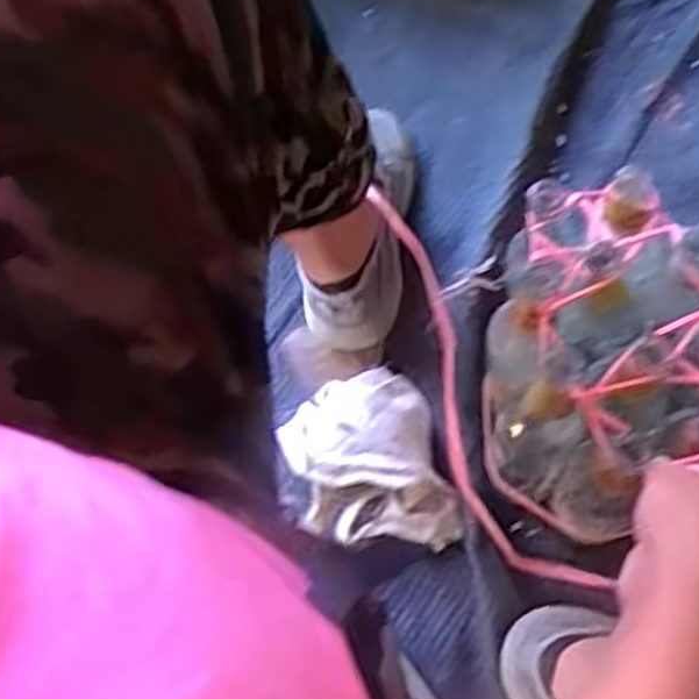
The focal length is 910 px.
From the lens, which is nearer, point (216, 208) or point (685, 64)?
point (216, 208)

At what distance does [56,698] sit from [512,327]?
50.6 cm

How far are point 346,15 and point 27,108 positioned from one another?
69.8 cm

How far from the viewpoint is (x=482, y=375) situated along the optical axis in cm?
83.3

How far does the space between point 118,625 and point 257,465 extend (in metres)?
0.238

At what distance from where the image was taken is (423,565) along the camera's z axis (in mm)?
832

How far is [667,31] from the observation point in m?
0.949

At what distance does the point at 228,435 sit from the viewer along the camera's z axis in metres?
0.511

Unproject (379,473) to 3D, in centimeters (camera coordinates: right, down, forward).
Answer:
(3.1, 10.7, 81.4)

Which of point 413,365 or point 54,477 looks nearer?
point 54,477

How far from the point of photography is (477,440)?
83.1 centimetres

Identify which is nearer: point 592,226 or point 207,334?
point 207,334

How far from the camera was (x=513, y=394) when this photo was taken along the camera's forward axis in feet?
2.307

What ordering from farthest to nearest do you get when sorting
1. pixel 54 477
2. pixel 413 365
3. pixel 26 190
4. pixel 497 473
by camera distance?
pixel 413 365
pixel 497 473
pixel 26 190
pixel 54 477

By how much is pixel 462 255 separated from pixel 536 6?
0.315 m

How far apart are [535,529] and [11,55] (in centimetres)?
57.4

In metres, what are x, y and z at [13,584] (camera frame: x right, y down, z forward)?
(-0.092, 0.065, 0.282)

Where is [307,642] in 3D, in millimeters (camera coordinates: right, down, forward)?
(-13, 104, 344)

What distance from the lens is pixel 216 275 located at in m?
0.497

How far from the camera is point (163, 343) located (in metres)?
0.479

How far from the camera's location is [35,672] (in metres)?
0.264

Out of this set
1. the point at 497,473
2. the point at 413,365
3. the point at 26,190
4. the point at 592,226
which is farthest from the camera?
the point at 413,365

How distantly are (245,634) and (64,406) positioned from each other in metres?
0.177
